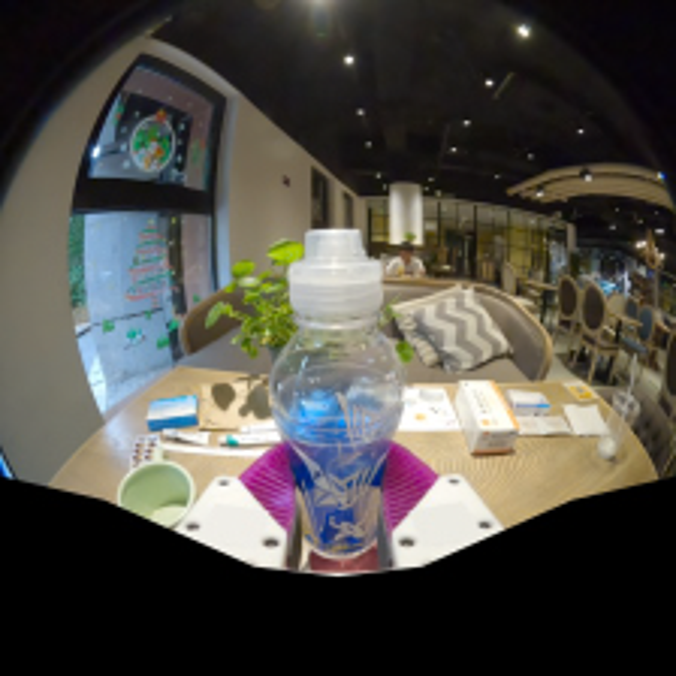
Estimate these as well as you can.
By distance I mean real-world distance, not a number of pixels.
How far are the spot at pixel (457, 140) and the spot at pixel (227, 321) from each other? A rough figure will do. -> 402 cm
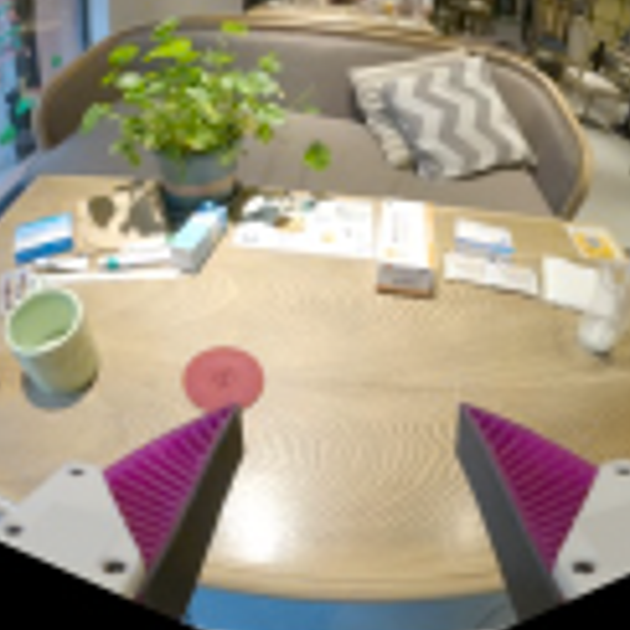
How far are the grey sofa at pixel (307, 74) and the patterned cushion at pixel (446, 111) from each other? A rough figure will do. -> 56 cm
